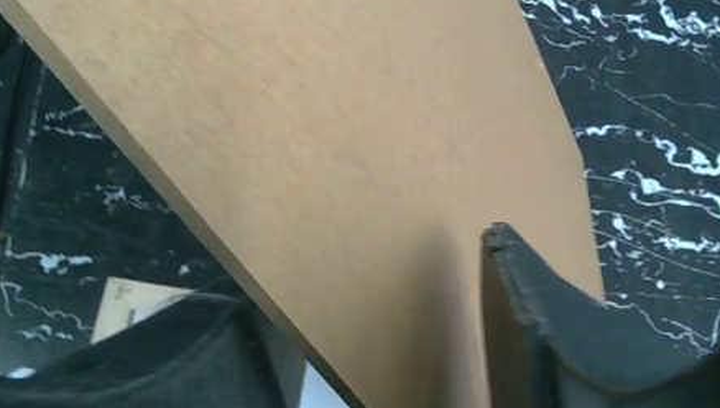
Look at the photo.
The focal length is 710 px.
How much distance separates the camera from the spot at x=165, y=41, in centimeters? Its depth is about 9.1 centimeters.
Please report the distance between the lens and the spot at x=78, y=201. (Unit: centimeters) Around 44.4 centimeters.
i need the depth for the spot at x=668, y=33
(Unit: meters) 0.610 meters.
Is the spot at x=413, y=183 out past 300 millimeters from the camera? nope
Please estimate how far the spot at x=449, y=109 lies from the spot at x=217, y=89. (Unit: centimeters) They're about 9.7 centimeters apart.
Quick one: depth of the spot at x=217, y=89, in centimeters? Roughly 9.8 centimeters.
